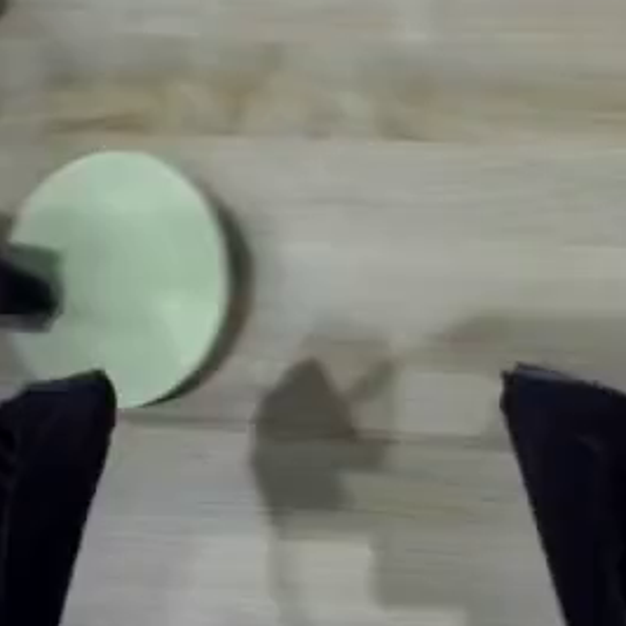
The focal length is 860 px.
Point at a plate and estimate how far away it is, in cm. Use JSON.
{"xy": [130, 273], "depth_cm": 39.3}
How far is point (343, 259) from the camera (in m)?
0.386
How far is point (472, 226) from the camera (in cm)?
38.0
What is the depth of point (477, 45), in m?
0.386
